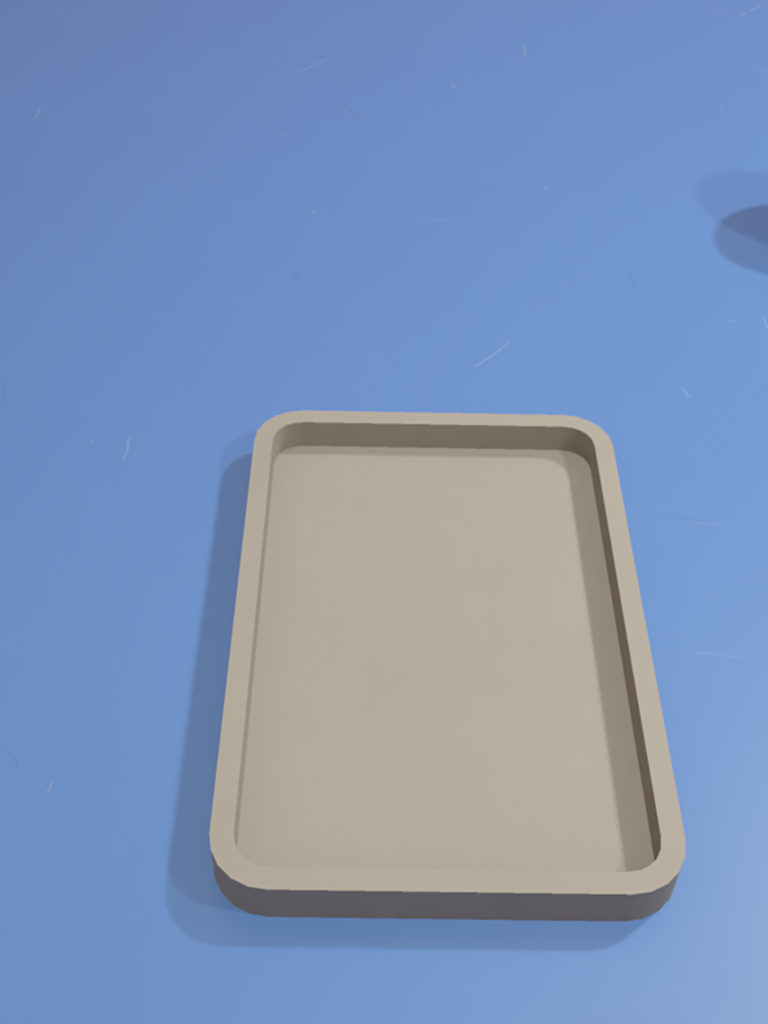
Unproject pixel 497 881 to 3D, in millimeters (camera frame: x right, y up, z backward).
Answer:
(29, -95, -333)

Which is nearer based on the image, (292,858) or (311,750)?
(292,858)

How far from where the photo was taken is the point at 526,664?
1.306 ft

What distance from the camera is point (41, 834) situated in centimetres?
35.6

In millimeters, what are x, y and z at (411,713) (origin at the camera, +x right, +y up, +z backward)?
(8, -60, -384)

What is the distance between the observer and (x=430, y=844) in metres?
0.353

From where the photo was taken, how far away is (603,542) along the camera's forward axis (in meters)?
0.435

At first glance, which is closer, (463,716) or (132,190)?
(463,716)

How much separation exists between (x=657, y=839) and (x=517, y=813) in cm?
3.9

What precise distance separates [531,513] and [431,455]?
45mm

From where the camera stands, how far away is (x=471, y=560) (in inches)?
16.90

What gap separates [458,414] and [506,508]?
0.136ft

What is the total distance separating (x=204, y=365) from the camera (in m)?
0.506

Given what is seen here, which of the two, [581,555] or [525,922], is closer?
[525,922]

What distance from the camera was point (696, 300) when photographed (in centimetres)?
54.3

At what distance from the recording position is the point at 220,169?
2.009 ft

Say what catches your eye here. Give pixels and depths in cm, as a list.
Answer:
- tray [441, 678]: 39.4 cm

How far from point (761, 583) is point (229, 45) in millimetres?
447
